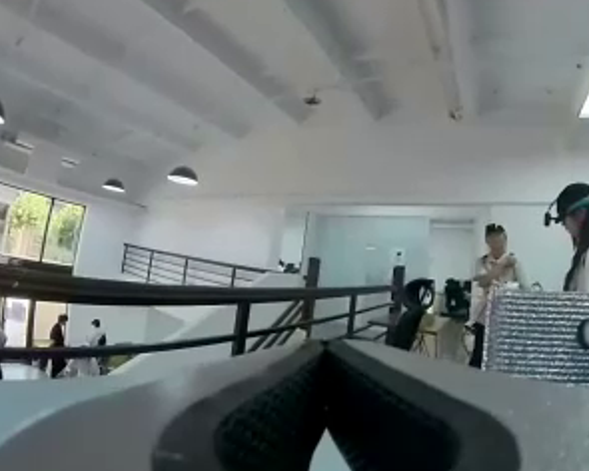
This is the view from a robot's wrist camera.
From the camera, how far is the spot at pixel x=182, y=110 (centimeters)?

Somewhere near 452.5 centimeters.

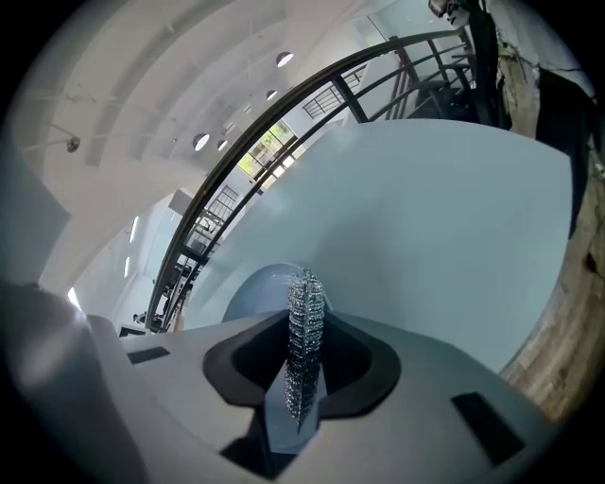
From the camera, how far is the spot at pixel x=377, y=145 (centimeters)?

Somewhere near 28.1 centimeters.

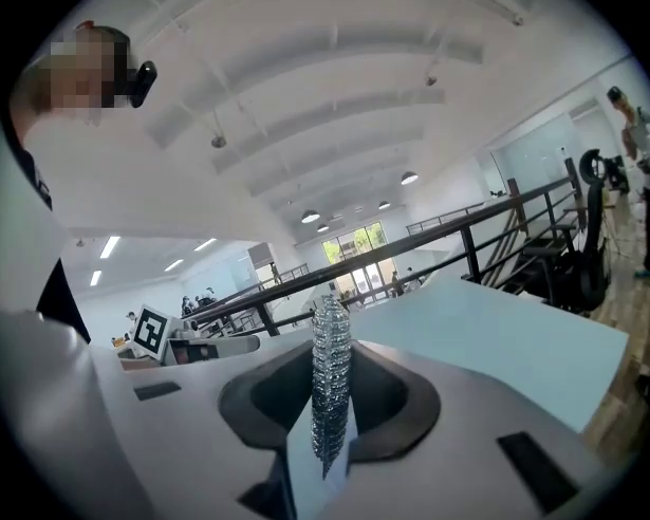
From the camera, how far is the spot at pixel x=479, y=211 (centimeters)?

Somewhere near 77.5 centimeters.

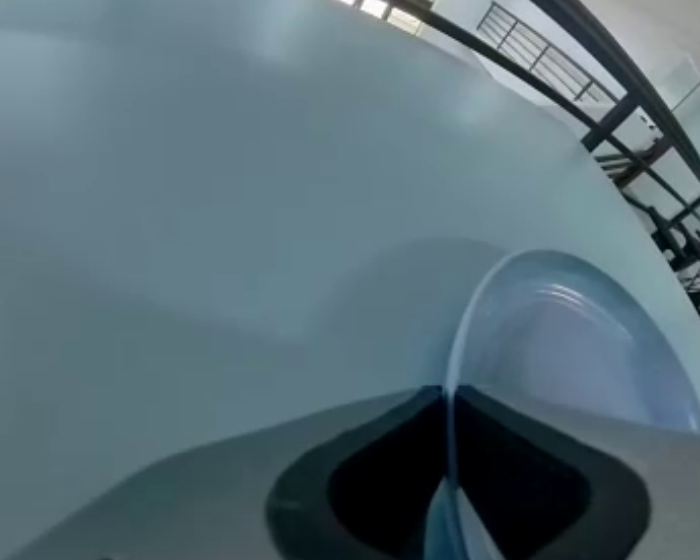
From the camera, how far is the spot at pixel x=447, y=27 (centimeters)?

Somewhere near 53.3 centimeters.

